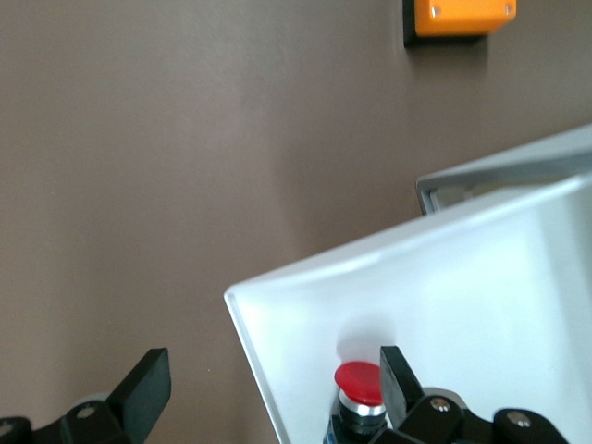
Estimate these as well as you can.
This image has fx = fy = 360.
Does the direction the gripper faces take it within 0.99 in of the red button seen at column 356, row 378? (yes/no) no
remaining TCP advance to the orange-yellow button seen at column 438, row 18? about 6.5 in
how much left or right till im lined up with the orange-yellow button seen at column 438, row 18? 5.2 in to the right
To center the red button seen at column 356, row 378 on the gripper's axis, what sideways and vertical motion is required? 1.8 in to the right, 1.5 in down
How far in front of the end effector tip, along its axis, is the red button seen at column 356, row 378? about 1.8 in
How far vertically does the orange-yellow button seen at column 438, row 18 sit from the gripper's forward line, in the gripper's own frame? 8.6 in up
